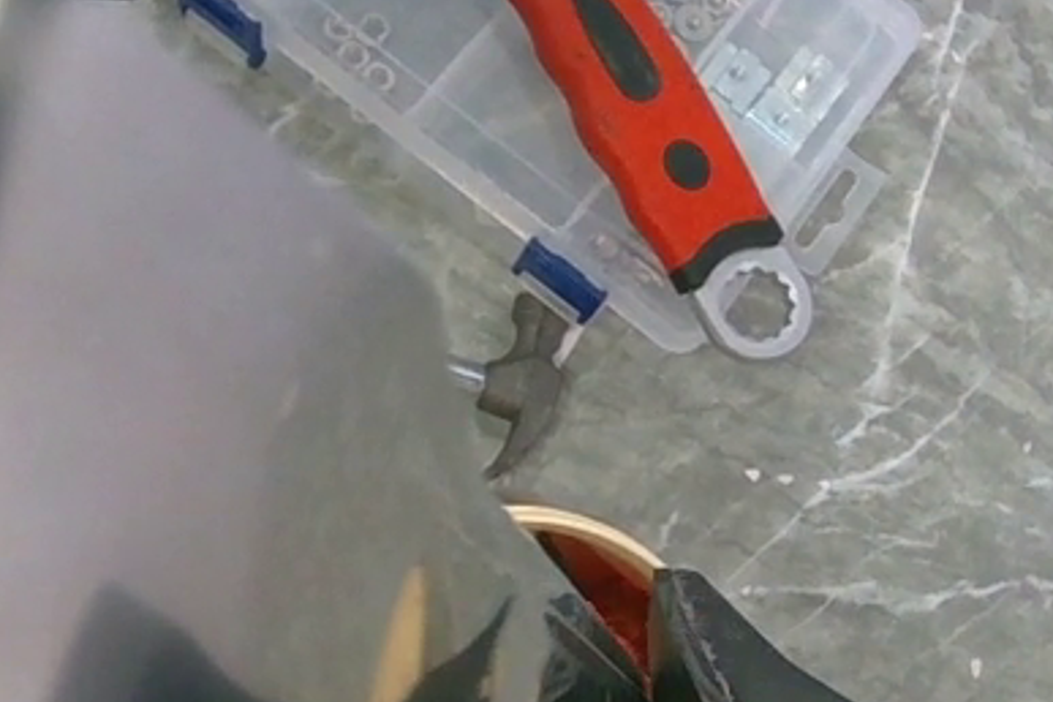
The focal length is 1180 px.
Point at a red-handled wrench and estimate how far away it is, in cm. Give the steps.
Position in the image: (648, 123)
Opposite edges: (562, 89), (664, 31)
Span in pixels = sqrt((664 - 562)^2 + (89 - 31)^2) = 117 px
True span: about 3.2 cm
Depth = focal length * true span / span in pixels = 1180 * 3.2 / 117 = 32.3 cm
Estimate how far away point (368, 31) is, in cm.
32.0
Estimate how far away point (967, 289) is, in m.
0.395
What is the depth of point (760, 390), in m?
0.371
